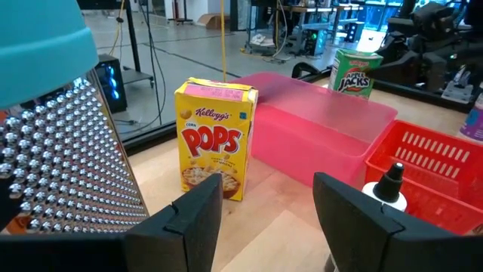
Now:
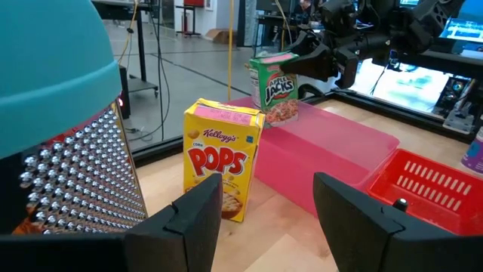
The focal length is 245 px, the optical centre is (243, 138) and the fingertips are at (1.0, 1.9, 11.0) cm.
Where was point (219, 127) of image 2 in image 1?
[211, 105]
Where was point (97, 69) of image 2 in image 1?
[66, 34]
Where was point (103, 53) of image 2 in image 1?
[74, 17]
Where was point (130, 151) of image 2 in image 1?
[120, 138]
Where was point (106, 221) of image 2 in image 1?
[99, 208]
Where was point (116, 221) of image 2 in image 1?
[110, 208]
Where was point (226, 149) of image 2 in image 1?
[219, 128]
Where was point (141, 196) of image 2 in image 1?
[135, 183]
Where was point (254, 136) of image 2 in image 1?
[248, 112]
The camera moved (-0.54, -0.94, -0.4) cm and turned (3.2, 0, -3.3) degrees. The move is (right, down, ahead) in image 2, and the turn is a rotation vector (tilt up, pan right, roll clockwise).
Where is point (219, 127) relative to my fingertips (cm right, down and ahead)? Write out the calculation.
Same point in image 1: (211, 105)
Lens distortion: small
Without the rotation = (211, 105) rotated by (-3.2, 0, 3.3) degrees = (213, 117)
Disparity in y = 117 − 127 = -10 px
Pixels from centre = 117 − 138 = -21 px
Depth = (focal length × move down − pixels from centre × move ahead) / disparity = (245 × (-0.94) − (-21) × (-0.4)) / (-10) = (-230.3 − 8.4) / (-10) = -238.7 / (-10) = 23.9 cm
Right of the camera = (x − centre x) × depth / focal length = (219 − 243) × 23.9 / 245 = -2.3 cm
Down from the camera = (y − centre y) × depth / focal length = (127 − 138) × 23.9 / 245 = -1.1 cm
Offset = (right, down, depth) − fingertips = (-2.3, -1.1, 23.9) − (1.0, 1.9, 11.0) = (-3.3, -3.0, 12.9) cm
Would the fingertips close on that exact spot? no
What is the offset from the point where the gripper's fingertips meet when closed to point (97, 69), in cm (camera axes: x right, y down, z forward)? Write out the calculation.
Same point in image 1: (66, 34)
Lens distortion: small
Without the rotation = (66, 34) rotated by (-3.2, 0, 3.3) degrees = (76, 40)
Disparity in y = 40 − 69 = -29 px
Pixels from centre = 40 − 138 = -98 px
Depth = (focal length × move down − pixels from centre × move ahead) / disparity = (245 × (-0.94) − (-98) × (-0.4)) / (-29) = (-230.3 − 39.2) / (-29) = -269.5 / (-29) = 9.3 cm
Right of the camera = (x − centre x) × depth / focal length = (97 − 243) × 9.3 / 245 = -5.5 cm
Down from the camera = (y − centre y) × depth / focal length = (69 − 138) × 9.3 / 245 = -2.6 cm
Offset = (right, down, depth) − fingertips = (-5.5, -2.6, 9.3) − (1.0, 1.9, 11.0) = (-6.5, -4.5, -1.7) cm
Would the fingertips close on that exact spot? no
